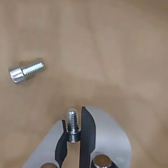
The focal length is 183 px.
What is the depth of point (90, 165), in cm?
8.9
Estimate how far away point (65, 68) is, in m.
0.128
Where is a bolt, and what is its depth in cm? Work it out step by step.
Pixel: (73, 125)
Endpoints: (73, 108), (73, 142)
Apparent size = 142 - 108 = 34 px
Actual size ≈ 2.3 cm
Depth = focal length * actual size / apparent size = 183 * 2.3 / 34 = 12.4 cm
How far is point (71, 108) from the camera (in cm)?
12.9
